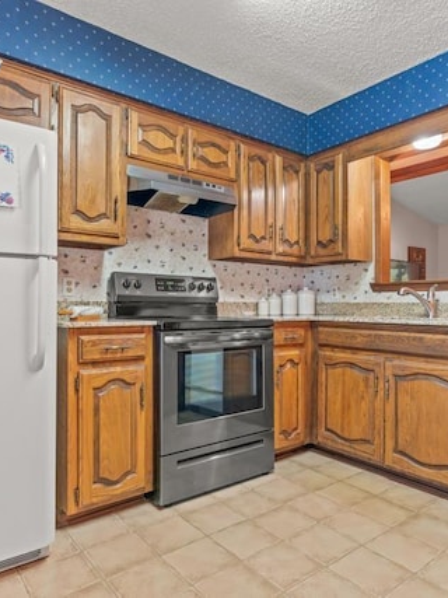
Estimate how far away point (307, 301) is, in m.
3.582
